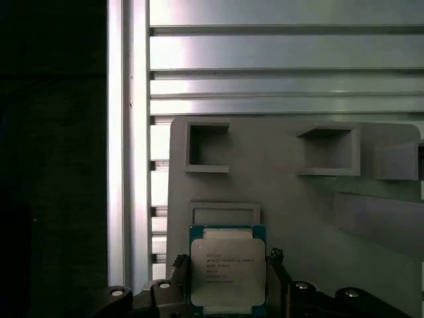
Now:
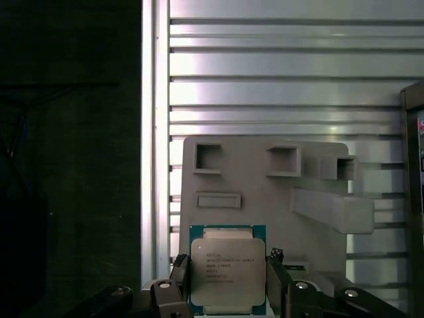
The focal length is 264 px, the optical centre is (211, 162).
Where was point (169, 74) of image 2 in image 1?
[150, 25]
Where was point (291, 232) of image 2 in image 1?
[337, 260]
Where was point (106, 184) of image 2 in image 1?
[96, 186]
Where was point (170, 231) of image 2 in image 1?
[153, 261]
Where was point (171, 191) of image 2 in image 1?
[154, 199]
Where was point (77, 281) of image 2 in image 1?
[65, 295]
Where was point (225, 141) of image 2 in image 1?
[234, 121]
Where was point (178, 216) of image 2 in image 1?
[164, 238]
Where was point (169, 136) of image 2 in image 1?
[150, 117]
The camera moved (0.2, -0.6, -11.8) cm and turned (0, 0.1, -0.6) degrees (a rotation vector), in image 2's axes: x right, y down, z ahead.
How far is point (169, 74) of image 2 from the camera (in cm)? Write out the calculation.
In image 1: (150, 25)
Lens distortion: small
Corrected for the turn = (150, 25) rotated by (0, -0.1, 0.6) degrees = (151, 24)
Disparity in y = 24 − 74 = -50 px
Pixels from centre = 24 − 162 = -138 px
Depth = (focal length × move down − pixels from centre × move ahead) / disparity = (264 × (-0.6) − (-138) × (-11.8)) / (-50) = (-158.4 − 1628.4) / (-50) = -1786.8 / (-50) = 35.7 cm
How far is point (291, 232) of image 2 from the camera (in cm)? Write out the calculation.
In image 1: (337, 260)
Lens distortion: small
Corrected for the turn = (337, 260) rotated by (0, -0.1, 0.6) degrees = (335, 261)
Disparity in x = 335 − 291 = 44 px
Pixels from centre = 335 − 211 = 124 px
Depth = (focal length × move right − pixels from centre × move ahead) / disparity = (264 × 0.2 − 124 × (-11.8)) / 44 = (52.8 − (-1463.2)) / 44 = 1516 / 44 = 34.5 cm
